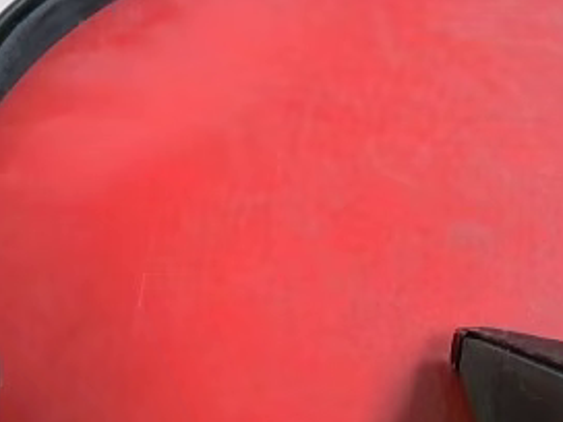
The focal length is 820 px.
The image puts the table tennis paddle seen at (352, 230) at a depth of 4.9 in.
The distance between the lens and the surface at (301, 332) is 4.4 in.
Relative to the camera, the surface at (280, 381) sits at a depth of 4.2 in.
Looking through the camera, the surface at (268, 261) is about 4.7 in away.
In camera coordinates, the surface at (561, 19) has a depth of 6.3 in.
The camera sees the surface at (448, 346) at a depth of 4.5 in.
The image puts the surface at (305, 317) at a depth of 4.5 in.
